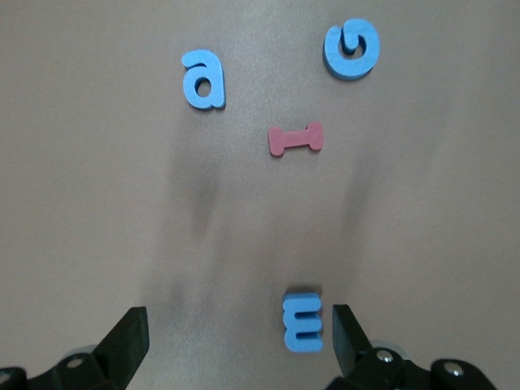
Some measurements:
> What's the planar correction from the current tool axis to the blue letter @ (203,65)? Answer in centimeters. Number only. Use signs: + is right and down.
(-2.3, -13.3)
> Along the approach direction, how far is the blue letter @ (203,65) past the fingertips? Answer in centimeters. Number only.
3.6
